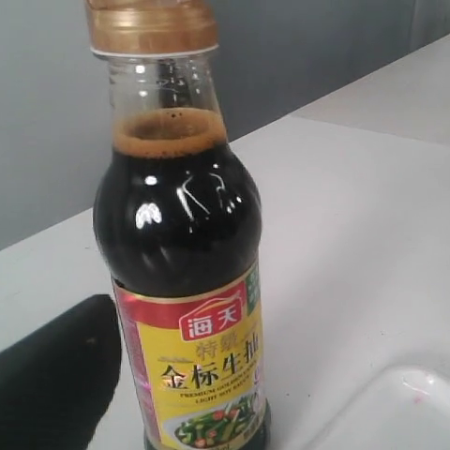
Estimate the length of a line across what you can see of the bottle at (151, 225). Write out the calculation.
Physical size ≈ 6.5 cm
Edge pixels: (93, 228), (260, 221)
Size in the image = √((260 − 93)² + (228 − 221)²) = 167 px
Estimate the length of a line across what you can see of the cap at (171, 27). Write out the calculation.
Physical size ≈ 3.9 cm
Edge pixels: (89, 27), (217, 27)
Size in the image = 217 − 89 = 128 px
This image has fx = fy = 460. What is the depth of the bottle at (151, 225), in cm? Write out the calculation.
Distance = focal length × physical size ÷ size in the image = 460 × 6.5 ÷ 167 = 17.9 cm
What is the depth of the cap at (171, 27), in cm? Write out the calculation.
Distance = focal length × physical size ÷ size in the image = 460 × 3.9 ÷ 128 = 14.0 cm
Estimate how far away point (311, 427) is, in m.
0.27
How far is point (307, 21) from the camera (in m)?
1.29
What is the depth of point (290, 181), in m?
0.56
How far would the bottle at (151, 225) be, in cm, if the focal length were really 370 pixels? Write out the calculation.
Distance = focal length × physical size ÷ size in the image = 370 × 6.5 ÷ 167 = 14.4 cm
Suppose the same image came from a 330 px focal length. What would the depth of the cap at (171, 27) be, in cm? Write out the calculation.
Distance = focal length × physical size ÷ size in the image = 330 × 3.9 ÷ 128 = 10.1 cm
